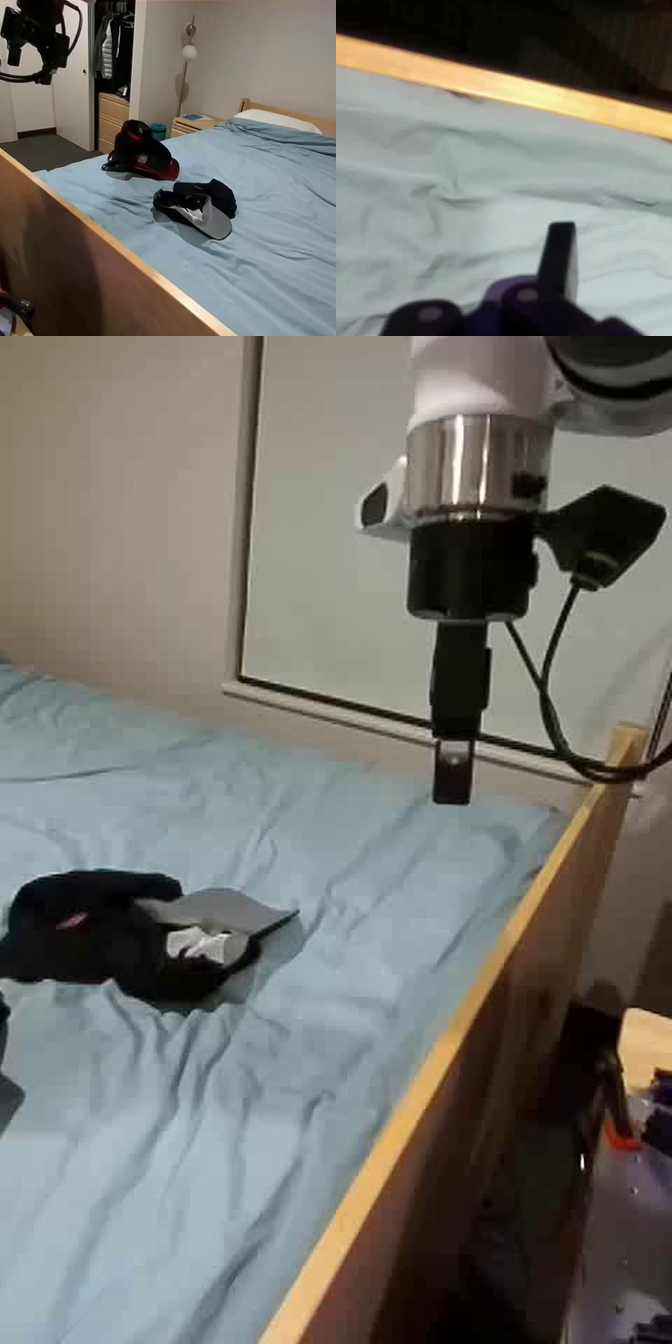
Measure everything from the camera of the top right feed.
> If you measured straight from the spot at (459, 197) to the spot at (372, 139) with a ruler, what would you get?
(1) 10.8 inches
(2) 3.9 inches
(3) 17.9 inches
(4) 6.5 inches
(2)
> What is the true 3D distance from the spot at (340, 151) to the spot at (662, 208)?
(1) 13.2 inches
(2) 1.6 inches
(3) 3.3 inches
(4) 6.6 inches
(1)
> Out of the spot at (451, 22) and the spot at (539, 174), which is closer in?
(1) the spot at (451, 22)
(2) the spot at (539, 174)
(2)
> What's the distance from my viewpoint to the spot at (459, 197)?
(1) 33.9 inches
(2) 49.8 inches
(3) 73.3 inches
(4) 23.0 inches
(4)
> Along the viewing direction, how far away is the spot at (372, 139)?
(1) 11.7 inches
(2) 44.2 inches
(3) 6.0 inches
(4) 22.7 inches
(4)
